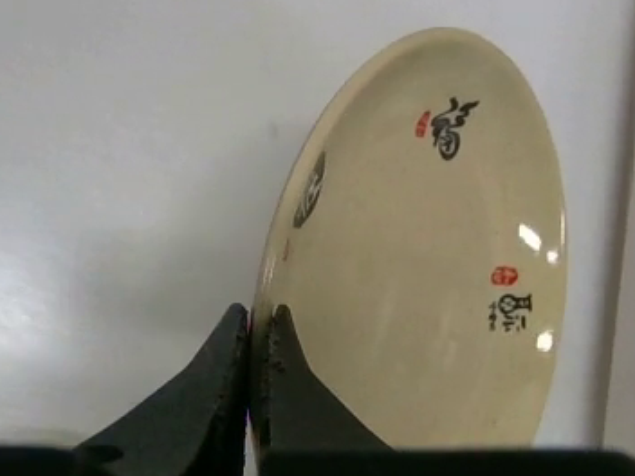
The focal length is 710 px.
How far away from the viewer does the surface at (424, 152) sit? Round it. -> about 0.19 m
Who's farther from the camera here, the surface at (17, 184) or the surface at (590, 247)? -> the surface at (590, 247)
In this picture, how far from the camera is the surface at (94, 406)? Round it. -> about 0.27 m
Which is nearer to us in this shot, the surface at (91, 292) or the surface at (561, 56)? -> the surface at (91, 292)
